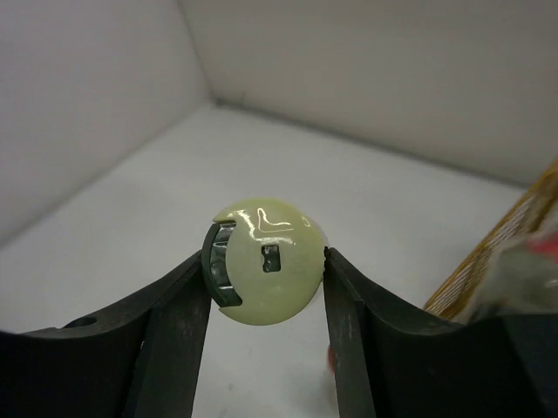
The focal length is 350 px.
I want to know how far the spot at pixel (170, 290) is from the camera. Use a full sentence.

Along the camera's viewing axis, the spot at pixel (170, 290) is 0.098 m out.

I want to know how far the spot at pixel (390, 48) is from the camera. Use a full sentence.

Along the camera's viewing axis, the spot at pixel (390, 48) is 0.561 m out.

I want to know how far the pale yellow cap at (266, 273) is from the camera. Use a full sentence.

Along the camera's viewing axis, the pale yellow cap at (266, 273) is 0.125 m out.

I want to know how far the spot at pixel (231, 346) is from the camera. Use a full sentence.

Along the camera's viewing axis, the spot at pixel (231, 346) is 0.429 m out.

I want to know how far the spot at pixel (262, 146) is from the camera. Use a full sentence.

Along the camera's viewing axis, the spot at pixel (262, 146) is 0.688 m out.

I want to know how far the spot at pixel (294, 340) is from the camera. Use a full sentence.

Along the camera's viewing axis, the spot at pixel (294, 340) is 0.423 m out.

